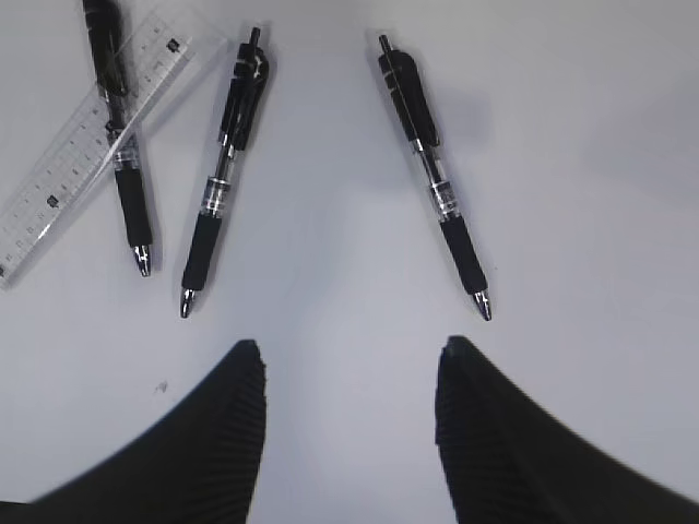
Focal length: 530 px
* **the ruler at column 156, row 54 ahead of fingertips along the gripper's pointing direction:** 17.0 cm
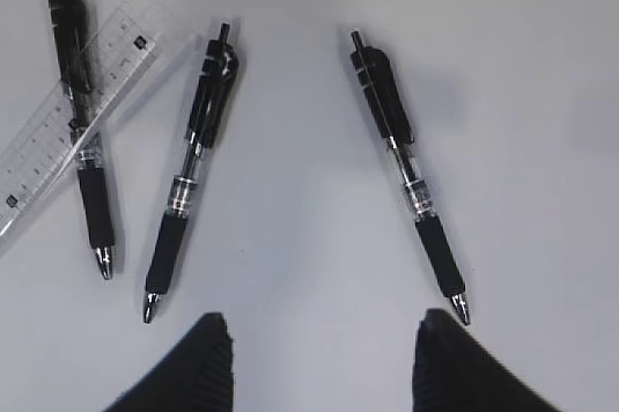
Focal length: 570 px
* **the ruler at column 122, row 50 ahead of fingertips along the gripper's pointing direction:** 17.2 cm
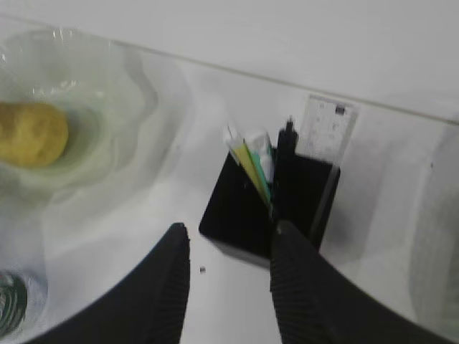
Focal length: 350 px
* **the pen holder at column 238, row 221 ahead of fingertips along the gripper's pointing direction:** 8.8 cm
